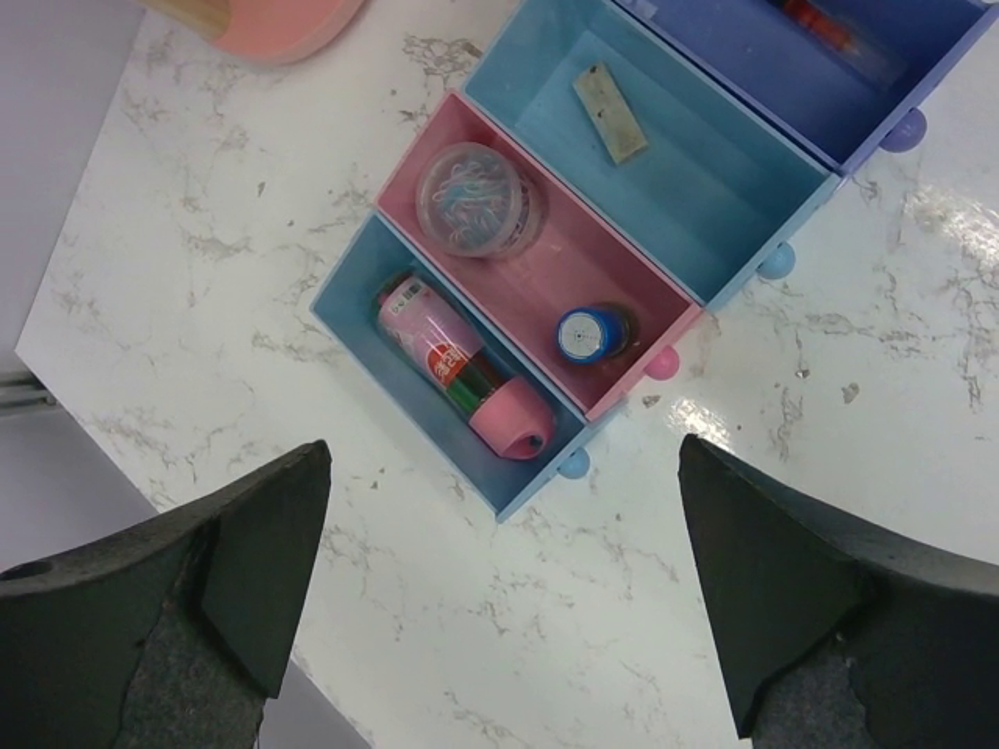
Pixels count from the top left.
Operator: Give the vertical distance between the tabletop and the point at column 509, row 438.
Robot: approx. 4.6 centimetres
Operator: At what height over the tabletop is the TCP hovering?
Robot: approx. 22.6 centimetres
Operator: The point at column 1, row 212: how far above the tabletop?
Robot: approx. 4.7 centimetres
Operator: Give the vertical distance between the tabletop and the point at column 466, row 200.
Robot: approx. 5.3 centimetres
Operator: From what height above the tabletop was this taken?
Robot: approx. 36.1 centimetres
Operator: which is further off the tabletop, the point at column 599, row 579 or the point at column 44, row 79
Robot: the point at column 44, row 79
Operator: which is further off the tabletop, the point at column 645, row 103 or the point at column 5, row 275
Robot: the point at column 5, row 275
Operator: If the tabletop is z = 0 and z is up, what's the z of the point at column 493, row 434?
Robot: approx. 4.6 centimetres
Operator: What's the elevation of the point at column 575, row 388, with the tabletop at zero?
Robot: approx. 6.6 centimetres
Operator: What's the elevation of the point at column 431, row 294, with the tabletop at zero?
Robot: approx. 4.0 centimetres
